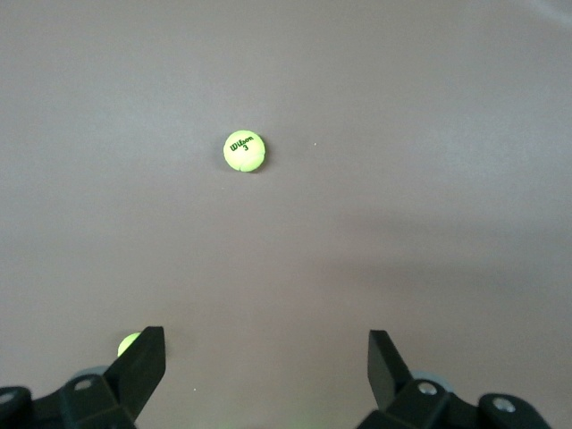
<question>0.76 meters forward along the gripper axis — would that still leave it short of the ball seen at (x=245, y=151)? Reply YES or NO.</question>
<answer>NO</answer>
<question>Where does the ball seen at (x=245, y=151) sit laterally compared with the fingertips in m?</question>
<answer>0.06 meters left</answer>
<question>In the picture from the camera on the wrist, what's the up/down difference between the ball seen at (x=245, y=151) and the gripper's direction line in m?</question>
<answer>0.13 meters up</answer>
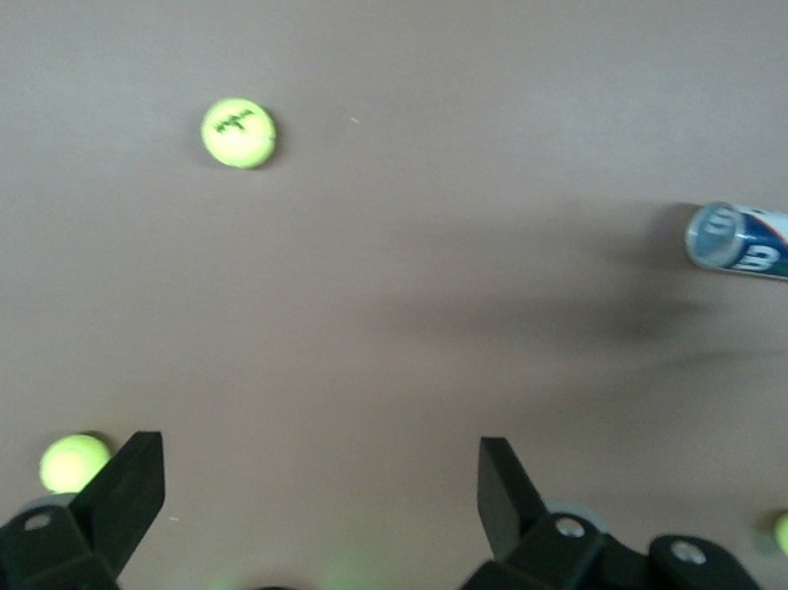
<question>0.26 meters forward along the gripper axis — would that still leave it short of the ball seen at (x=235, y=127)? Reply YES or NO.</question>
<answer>YES</answer>
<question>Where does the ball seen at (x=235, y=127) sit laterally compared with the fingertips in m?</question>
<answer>0.11 meters left</answer>
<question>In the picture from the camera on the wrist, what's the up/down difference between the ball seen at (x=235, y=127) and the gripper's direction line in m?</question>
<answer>0.16 meters up</answer>
